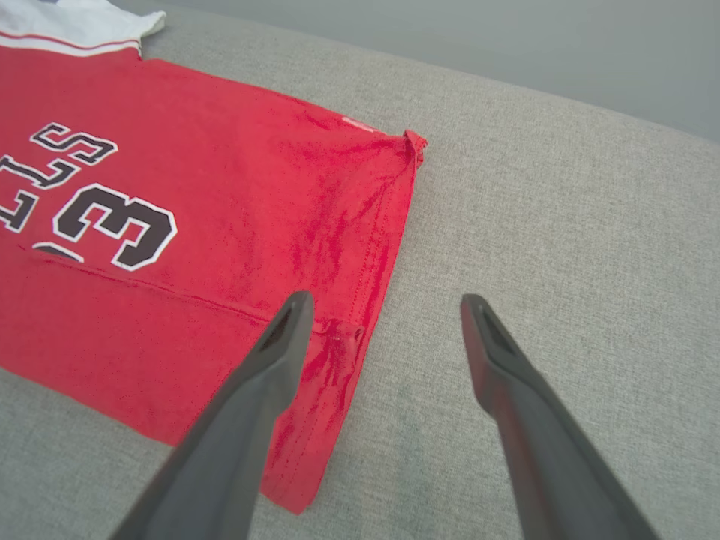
Distance of the spot at pixel (216, 456) from the lens? In centimetres, please.
=> Roughly 6.2 centimeters.
Give the depth of the spot at pixel (51, 112) relative to the camera. In centimetres, please.
=> Its depth is about 28.5 centimeters.
Determine whether the spot at pixel (32, 471) is positioned farther from the camera than the spot at pixel (392, 40).
=> No
What's the depth to the spot at pixel (280, 243)? In centimetres, please.
=> It's roughly 23.1 centimeters from the lens.
What is the distance between the camera and the spot at pixel (274, 190)? In centimetres, please.
=> Roughly 24.8 centimeters from the viewpoint.
Does the spot at pixel (552, 317) fall at a range of less than 50 centimeters from the camera?
=> Yes
